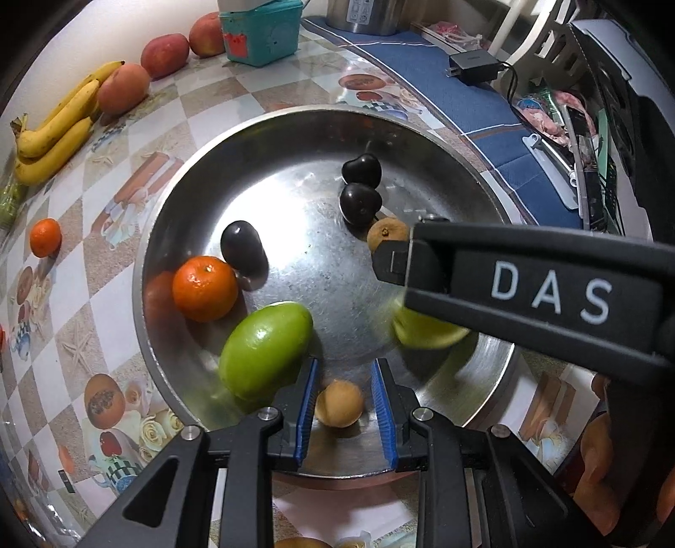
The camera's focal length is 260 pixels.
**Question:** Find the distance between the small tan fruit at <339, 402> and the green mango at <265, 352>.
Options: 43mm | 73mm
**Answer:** 43mm

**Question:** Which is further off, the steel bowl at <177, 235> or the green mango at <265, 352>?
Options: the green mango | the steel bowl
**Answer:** the steel bowl

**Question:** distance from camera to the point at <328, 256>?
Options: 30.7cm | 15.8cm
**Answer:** 15.8cm

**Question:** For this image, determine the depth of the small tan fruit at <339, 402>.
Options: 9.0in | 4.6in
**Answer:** 4.6in

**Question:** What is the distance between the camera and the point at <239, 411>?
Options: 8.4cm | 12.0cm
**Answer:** 12.0cm

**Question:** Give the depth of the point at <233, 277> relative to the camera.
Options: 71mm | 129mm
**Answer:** 129mm

